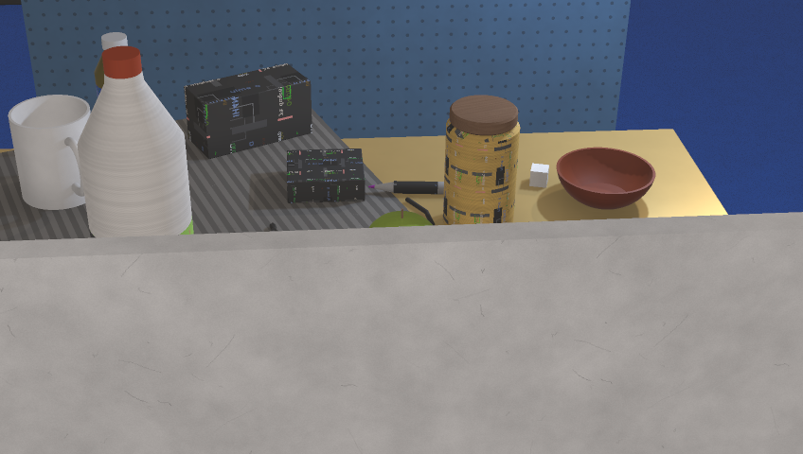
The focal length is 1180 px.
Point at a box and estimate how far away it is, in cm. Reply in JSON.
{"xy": [248, 110], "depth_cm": 144.9}
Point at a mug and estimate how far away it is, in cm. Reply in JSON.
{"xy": [49, 149], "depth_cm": 130.3}
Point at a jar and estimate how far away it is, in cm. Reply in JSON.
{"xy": [480, 161], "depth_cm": 124.1}
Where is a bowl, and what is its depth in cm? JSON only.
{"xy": [605, 177], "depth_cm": 140.7}
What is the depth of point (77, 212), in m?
1.338
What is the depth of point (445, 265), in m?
0.717
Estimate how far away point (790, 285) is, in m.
0.749
